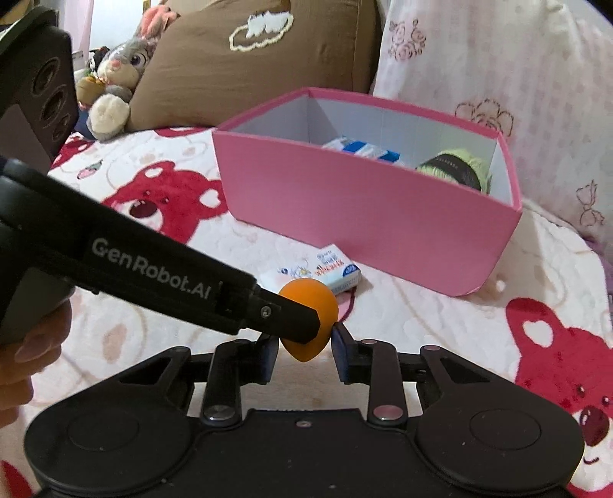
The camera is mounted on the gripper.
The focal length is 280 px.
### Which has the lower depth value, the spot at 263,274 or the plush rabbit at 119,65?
the spot at 263,274

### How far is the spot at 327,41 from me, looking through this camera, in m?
0.361 m

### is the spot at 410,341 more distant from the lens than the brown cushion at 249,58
no

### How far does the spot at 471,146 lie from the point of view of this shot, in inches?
12.1 in

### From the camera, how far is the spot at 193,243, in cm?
30.3 cm

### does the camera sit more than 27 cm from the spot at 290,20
yes

